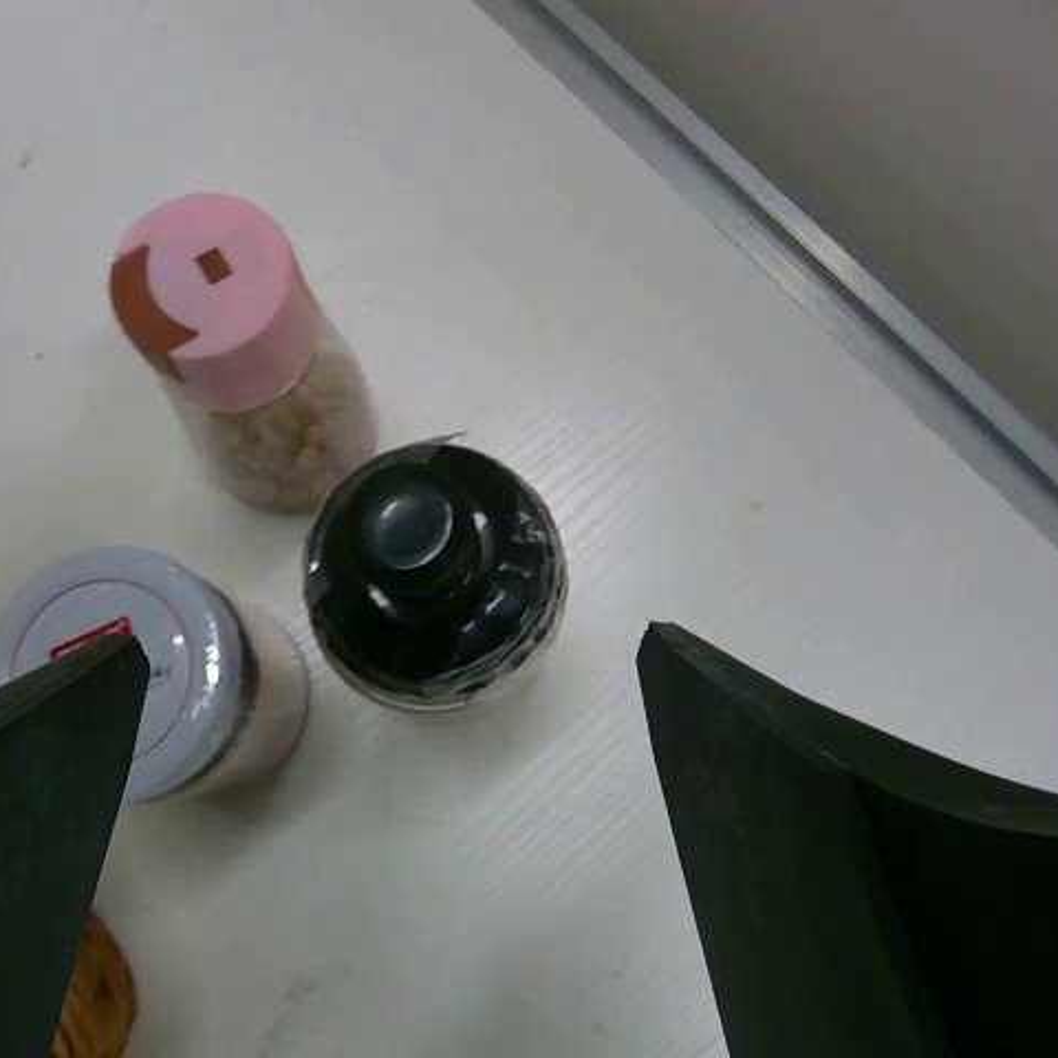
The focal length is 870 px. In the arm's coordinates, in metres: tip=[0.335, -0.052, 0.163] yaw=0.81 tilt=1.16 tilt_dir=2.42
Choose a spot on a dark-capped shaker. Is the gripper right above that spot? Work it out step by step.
Dark-capped shaker: pixel (435, 578)
Going straight down, the gripper lands at: (415, 677)
Error right in the image ≈ 0.007 m
Error up in the image ≈ 0.018 m
Image right, in the arm's axes = (cos(yaw), sin(yaw)) = (cos(0.81), sin(0.81)) = (0.689, 0.724)
Image up, in the arm's axes = (-sin(yaw), cos(yaw)) = (-0.724, 0.689)
Move = error right · image right + error up · image up = 0.007 · (0.689, 0.724) + 0.018 · (-0.724, 0.689) = (-0.008, 0.017) m
Target = tip + move = (0.335, -0.052) + (-0.008, 0.017) = (0.327, -0.035) m
Distance to move = √((-0.008)² + 0.017²) = 0.019 m
Lined up (within 0.02 m)? 0.019 < 0.02, so yes
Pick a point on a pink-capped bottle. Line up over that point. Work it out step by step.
Pink-capped bottle: pixel (228, 331)
Going straight down, the gripper lands at: (415, 677)
Error right in the image ≈ -0.043 m
Error up in the image ≈ 0.083 m
Image right, in the arm's axes = (cos(yaw), sin(yaw)) = (cos(0.81), sin(0.81)) = (0.689, 0.724)
Image up, in the arm's axes = (-sin(yaw), cos(yaw)) = (-0.724, 0.689)
Move = error right · image right + error up · image up = -0.043 · (0.689, 0.724) + 0.083 · (-0.724, 0.689) = (-0.090, 0.026) m
Target = tip + move = (0.335, -0.052) + (-0.090, 0.026) = (0.245, -0.026) m
Distance to move = √((-0.090)² + 0.026²) = 0.094 m
Lined up before the move (within 0.02 m)? 0.094 ≥ 0.02, so no
